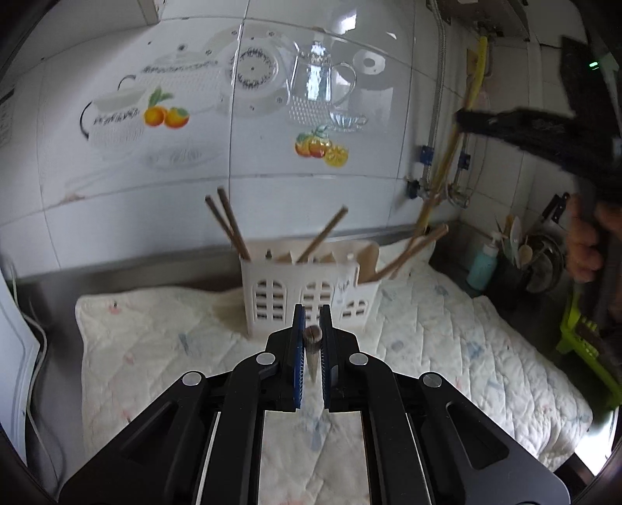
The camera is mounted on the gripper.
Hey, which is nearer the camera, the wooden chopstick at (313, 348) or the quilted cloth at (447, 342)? The wooden chopstick is closer.
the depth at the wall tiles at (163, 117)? Depth: 23.3 cm.
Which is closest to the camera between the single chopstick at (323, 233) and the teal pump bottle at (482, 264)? The single chopstick is nearer.
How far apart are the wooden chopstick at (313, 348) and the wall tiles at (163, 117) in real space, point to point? The distance is about 32.3 cm.
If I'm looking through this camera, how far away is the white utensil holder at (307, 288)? Its depth is about 30.2 cm.
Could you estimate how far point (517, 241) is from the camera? Looks like 45.1 cm.
